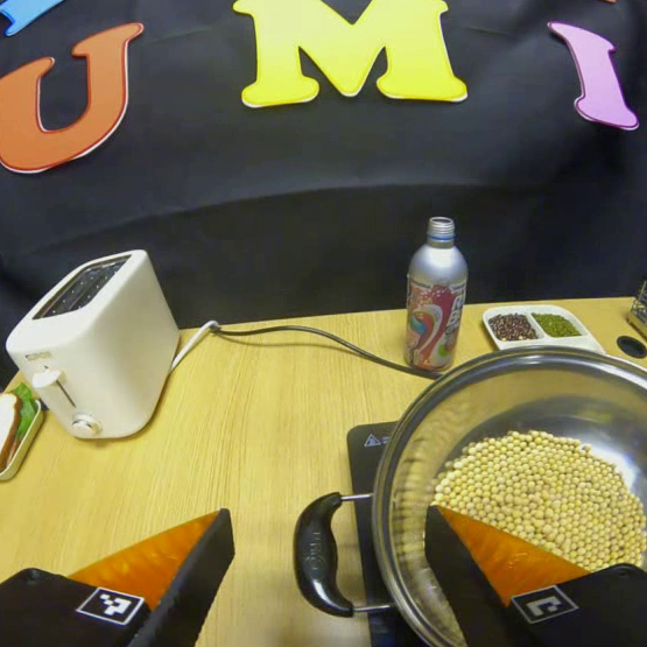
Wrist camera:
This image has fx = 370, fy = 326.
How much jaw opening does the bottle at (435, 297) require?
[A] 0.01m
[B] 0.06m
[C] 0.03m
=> B
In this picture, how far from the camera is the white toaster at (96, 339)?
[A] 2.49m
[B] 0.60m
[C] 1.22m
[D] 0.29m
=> D
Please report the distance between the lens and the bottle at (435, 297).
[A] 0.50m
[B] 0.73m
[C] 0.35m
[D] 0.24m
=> C
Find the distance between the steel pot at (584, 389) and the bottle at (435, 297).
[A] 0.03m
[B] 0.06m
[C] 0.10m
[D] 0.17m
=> D
